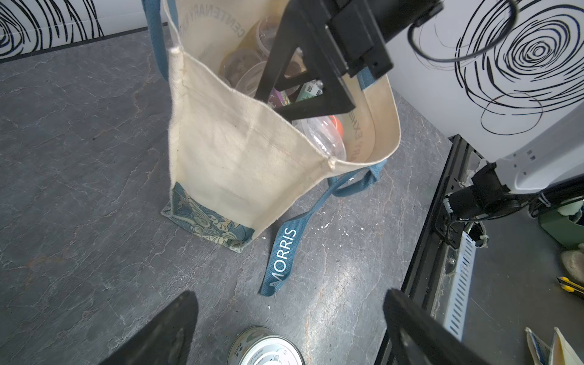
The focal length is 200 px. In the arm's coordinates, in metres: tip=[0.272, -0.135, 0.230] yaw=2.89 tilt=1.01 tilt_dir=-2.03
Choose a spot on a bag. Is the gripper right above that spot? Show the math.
Bag: at (246, 164)
Going straight down, the gripper lands at: (237, 304)
Error right in the image ≈ -0.025 m, after correcting for the viewing angle (in raw pixels, the point is right of the landing spot)
Error up in the image ≈ 0.092 m
Image right, in the arm's axes = (cos(yaw), sin(yaw)) = (cos(2.89), sin(2.89)) = (-0.969, 0.249)
Image up, in the arm's axes = (-sin(yaw), cos(yaw)) = (-0.249, -0.969)
Move = error right × image right + error up × image up = -0.025 × (-0.969, 0.249) + 0.092 × (-0.249, -0.969) = (0.001, -0.095) m
New position = tip + move = (0.272, -0.135) + (0.001, -0.095) = (0.273, -0.230) m
Distance to move = √(0.001² + (-0.095)²) = 0.095 m
Lined up (within 0.02 m)? 0.095 ≥ 0.02, so no
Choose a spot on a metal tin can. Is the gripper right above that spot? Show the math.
Metal tin can: at (260, 347)
Going straight down, the gripper lands at: (237, 304)
Error right in the image ≈ 0.019 m
Error up in the image ≈ -0.037 m
Image right, in the arm's axes = (cos(yaw), sin(yaw)) = (cos(2.89), sin(2.89)) = (-0.969, 0.249)
Image up, in the arm's axes = (-sin(yaw), cos(yaw)) = (-0.249, -0.969)
Move = error right × image right + error up × image up = 0.019 × (-0.969, 0.249) + (-0.037) × (-0.249, -0.969) = (-0.009, 0.041) m
New position = tip + move = (0.272, -0.135) + (-0.009, 0.041) = (0.263, -0.094) m
Distance to move = √((-0.009)² + 0.041²) = 0.042 m
Lined up (within 0.02 m)? 0.042 ≥ 0.02, so no
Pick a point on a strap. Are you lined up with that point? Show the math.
Strap: at (289, 236)
Going straight down, the gripper lands at: (237, 304)
Error right in the image ≈ 0.067 m
Error up in the image ≈ 0.088 m
Image right, in the arm's axes = (cos(yaw), sin(yaw)) = (cos(2.89), sin(2.89)) = (-0.969, 0.249)
Image up, in the arm's axes = (-sin(yaw), cos(yaw)) = (-0.249, -0.969)
Move = error right × image right + error up × image up = 0.067 × (-0.969, 0.249) + 0.088 × (-0.249, -0.969) = (-0.087, -0.069) m
New position = tip + move = (0.272, -0.135) + (-0.087, -0.069) = (0.185, -0.204) m
Distance to move = √((-0.087)² + (-0.069)²) = 0.111 m
Lined up (within 0.02 m)? 0.111 ≥ 0.02, so no
